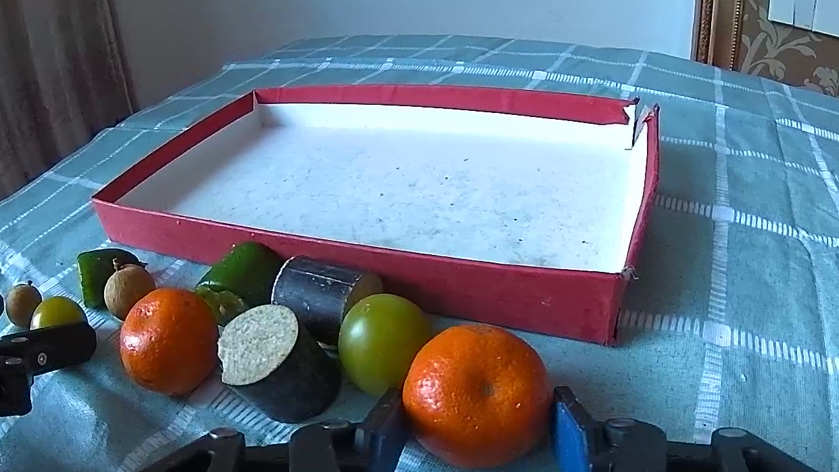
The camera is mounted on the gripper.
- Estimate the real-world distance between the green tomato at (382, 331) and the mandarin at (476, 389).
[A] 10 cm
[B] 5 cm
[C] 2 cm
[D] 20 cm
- [B] 5 cm
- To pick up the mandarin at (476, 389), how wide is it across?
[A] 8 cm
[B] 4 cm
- [B] 4 cm
